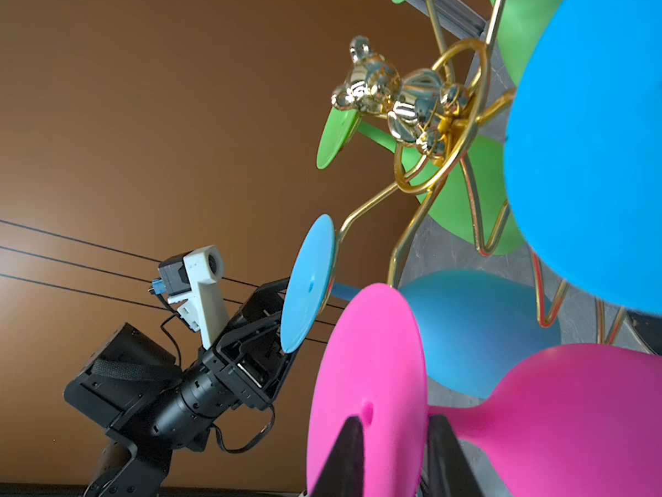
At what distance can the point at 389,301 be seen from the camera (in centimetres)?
11.6

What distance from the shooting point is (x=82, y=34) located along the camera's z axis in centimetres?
61.0

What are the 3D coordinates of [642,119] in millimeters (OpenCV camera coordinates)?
(50, -19, 51)

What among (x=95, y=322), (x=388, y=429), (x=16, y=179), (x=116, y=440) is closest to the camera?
(x=388, y=429)

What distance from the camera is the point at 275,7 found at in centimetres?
66.1

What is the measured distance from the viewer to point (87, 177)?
0.647 metres

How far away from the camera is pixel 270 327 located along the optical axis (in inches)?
13.55

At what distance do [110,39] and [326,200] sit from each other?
409 millimetres

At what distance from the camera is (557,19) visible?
72 mm

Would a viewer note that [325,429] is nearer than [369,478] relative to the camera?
No

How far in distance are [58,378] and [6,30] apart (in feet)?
1.617

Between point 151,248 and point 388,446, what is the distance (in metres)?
0.667

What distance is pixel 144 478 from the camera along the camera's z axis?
1.287 feet

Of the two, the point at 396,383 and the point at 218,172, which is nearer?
the point at 396,383

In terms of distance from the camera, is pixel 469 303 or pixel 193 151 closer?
pixel 469 303

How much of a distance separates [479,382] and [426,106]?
0.159m

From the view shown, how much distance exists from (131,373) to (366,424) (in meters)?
0.333

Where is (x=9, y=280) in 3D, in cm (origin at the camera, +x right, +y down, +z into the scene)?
(-46.8, 4.1, 65.0)

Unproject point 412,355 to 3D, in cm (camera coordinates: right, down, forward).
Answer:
(2.2, 2.6, 9.7)

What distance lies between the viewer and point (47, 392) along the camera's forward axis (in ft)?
2.273

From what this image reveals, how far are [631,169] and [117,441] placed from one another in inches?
17.89

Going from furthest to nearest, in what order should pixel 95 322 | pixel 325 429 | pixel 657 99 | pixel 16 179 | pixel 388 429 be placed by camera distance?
pixel 95 322 > pixel 16 179 > pixel 325 429 > pixel 388 429 > pixel 657 99

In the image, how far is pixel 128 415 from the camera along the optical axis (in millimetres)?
390
